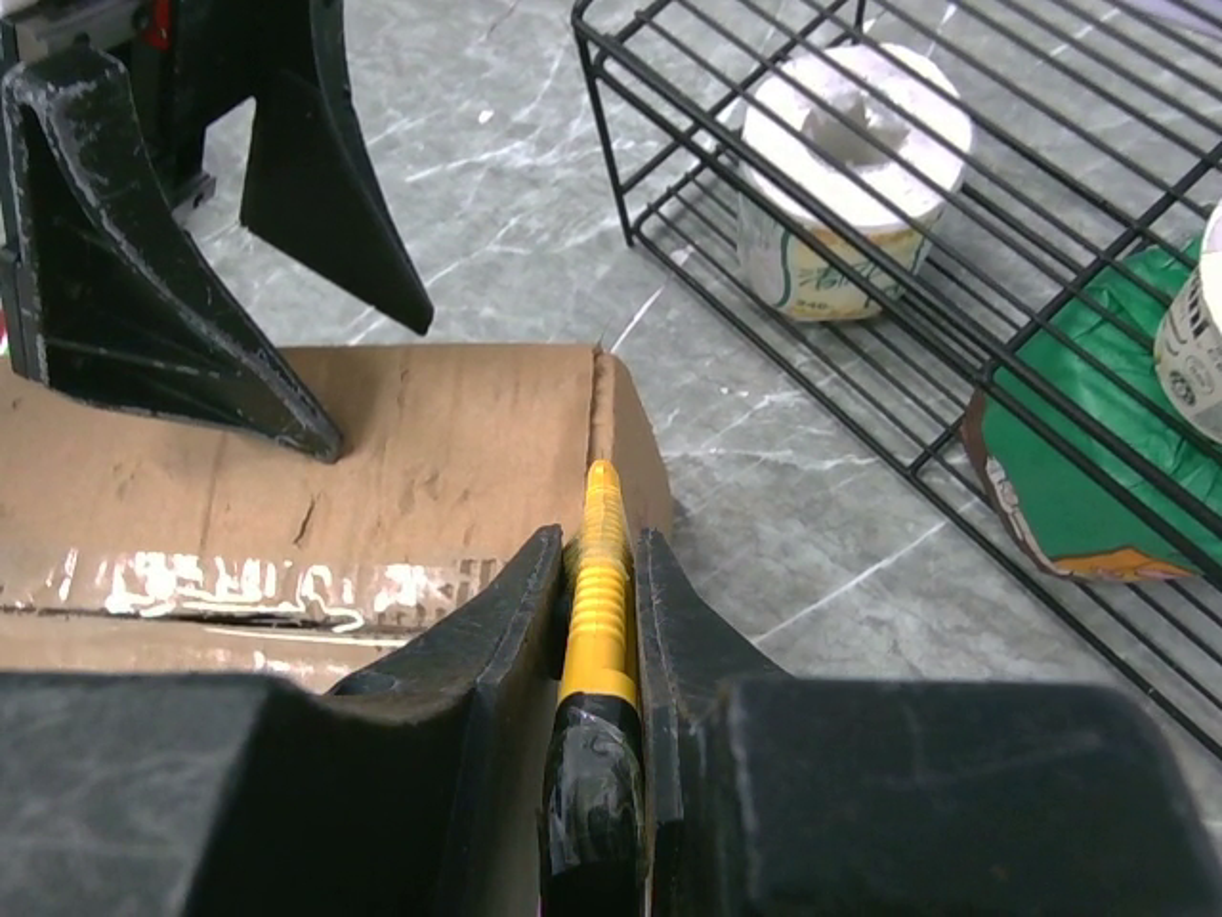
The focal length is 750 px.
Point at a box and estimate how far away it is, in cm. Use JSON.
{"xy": [167, 545], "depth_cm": 23.9}
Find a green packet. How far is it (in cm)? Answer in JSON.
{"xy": [1072, 526], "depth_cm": 30.6}
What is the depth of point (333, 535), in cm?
23.1
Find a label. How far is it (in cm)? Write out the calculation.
Location: (1186, 342)
Endpoints: (1187, 283), (1187, 419)
Apparent span = 419 − 283 = 136 px
True span ≈ 4.4 cm
Distance = focal length × true span ÷ apparent span = 750 × 4.4 ÷ 136 = 24.3 cm
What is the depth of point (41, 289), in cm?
18.0
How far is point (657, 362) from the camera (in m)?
0.435
